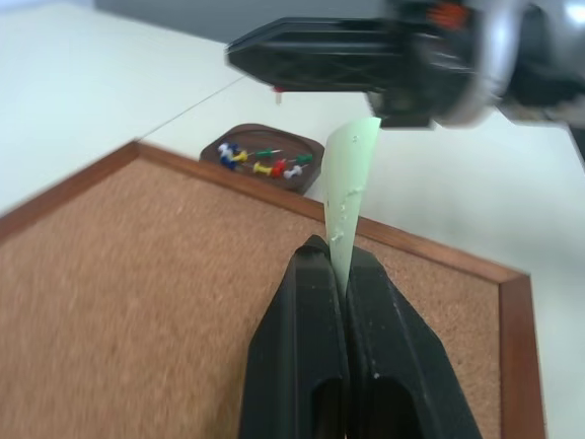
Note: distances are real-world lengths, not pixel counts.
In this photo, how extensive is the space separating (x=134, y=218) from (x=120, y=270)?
0.143 ft

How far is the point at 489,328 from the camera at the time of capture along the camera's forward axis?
0.683 ft

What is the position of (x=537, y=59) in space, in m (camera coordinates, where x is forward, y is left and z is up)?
(0.182, -0.113, 0.074)

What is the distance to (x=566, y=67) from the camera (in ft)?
0.590

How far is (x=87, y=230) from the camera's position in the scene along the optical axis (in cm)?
23.0

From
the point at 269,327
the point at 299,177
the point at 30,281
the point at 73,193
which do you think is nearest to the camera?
the point at 269,327

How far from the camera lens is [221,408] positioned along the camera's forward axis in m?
0.160

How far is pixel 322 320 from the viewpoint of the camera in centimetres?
6.4

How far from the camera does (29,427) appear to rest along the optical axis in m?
0.145

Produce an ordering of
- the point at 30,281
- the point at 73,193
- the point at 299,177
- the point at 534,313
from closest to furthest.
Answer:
1. the point at 30,281
2. the point at 534,313
3. the point at 73,193
4. the point at 299,177

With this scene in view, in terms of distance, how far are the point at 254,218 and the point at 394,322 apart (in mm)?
197

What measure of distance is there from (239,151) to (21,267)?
17.0cm

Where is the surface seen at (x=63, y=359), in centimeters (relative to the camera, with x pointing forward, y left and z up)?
(16.7, 9.6, -5.9)

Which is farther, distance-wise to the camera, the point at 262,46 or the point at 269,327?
the point at 262,46

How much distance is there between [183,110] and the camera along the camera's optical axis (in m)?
0.396

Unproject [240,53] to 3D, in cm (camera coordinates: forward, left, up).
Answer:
(19.0, 2.5, 7.9)

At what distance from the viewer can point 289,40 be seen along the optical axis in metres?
0.183

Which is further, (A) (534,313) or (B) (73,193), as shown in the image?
(B) (73,193)

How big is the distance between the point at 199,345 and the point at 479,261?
172 millimetres

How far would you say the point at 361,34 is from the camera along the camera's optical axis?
18.2 cm

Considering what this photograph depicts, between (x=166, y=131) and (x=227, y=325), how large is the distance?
0.225m

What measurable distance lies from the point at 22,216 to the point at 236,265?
128mm

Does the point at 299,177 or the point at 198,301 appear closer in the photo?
the point at 198,301
